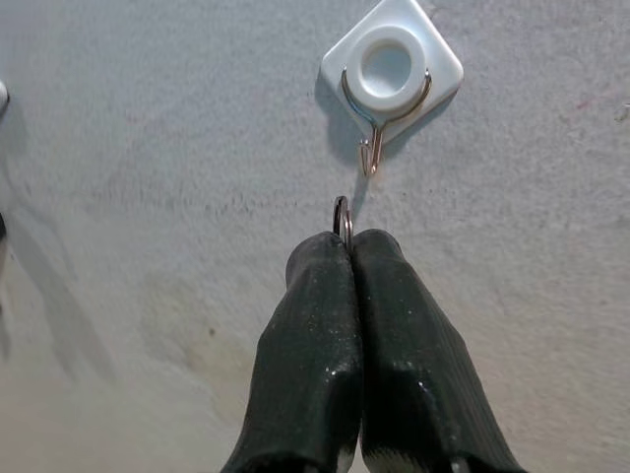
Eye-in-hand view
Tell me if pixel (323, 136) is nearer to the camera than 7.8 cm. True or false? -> false
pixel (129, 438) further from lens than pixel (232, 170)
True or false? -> true
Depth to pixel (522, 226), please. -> The picture puts pixel (522, 226) at a depth of 14.2 cm.
